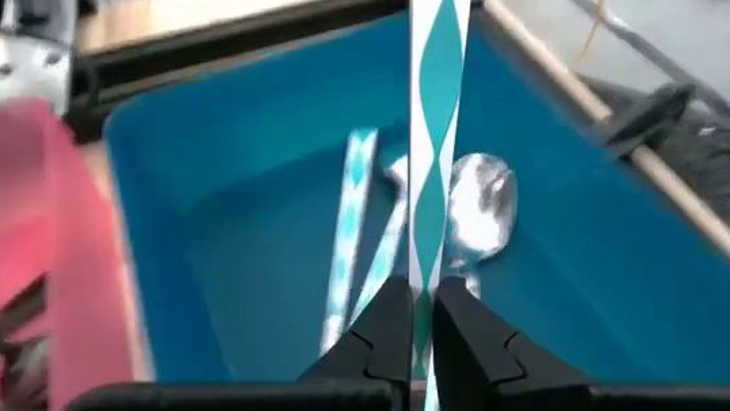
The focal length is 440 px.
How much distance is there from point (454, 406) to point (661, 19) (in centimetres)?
231.2

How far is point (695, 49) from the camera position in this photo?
171.1 centimetres

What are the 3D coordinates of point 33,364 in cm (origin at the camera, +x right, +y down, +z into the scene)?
(-16.0, 7.7, 21.1)

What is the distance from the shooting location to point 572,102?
11.26 inches

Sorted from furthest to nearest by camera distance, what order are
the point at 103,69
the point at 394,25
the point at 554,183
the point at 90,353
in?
the point at 103,69
the point at 394,25
the point at 554,183
the point at 90,353

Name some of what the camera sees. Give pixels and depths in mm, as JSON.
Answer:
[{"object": "turquoise-patterned spoon", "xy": [435, 137], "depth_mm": 91}]

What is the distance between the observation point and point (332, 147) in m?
0.285

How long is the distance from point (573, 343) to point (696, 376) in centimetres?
4.8

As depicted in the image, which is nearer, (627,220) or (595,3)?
(627,220)

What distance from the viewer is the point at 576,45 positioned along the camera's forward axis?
5.819 ft

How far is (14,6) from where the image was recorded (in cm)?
32.1

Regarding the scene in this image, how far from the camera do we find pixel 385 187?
26.5cm

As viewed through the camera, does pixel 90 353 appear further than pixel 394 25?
No

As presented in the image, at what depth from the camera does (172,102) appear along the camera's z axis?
225 mm

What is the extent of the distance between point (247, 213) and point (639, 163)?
9.01 inches

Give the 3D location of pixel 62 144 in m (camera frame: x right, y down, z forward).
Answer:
(-0.153, -0.031, 0.225)

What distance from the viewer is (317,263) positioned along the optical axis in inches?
9.45
